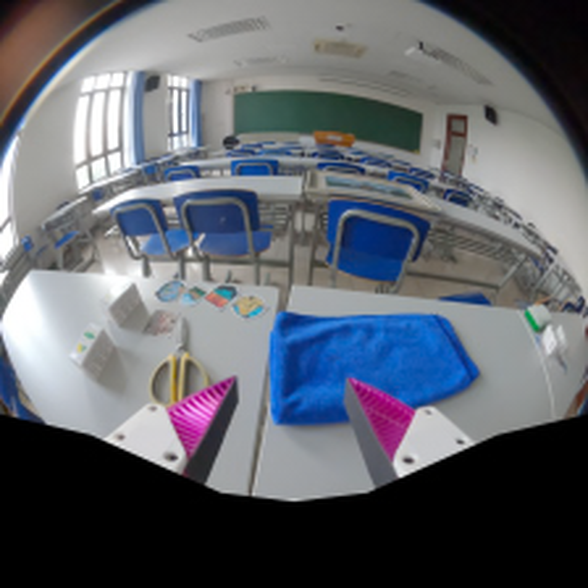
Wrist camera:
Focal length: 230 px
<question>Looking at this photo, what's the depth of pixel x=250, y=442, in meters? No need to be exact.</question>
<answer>0.20 meters, roughly.</answer>
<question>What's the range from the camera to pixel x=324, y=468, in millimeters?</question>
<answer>Pixel x=324, y=468 sits about 180 millimeters away.</answer>
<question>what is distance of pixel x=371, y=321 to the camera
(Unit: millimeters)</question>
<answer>Roughly 328 millimeters.</answer>
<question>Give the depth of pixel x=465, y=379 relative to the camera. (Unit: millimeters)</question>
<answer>About 237 millimeters.</answer>
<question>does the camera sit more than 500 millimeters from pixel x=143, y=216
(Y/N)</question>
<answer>Y</answer>
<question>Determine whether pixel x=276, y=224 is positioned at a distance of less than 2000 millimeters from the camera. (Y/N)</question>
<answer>Y</answer>
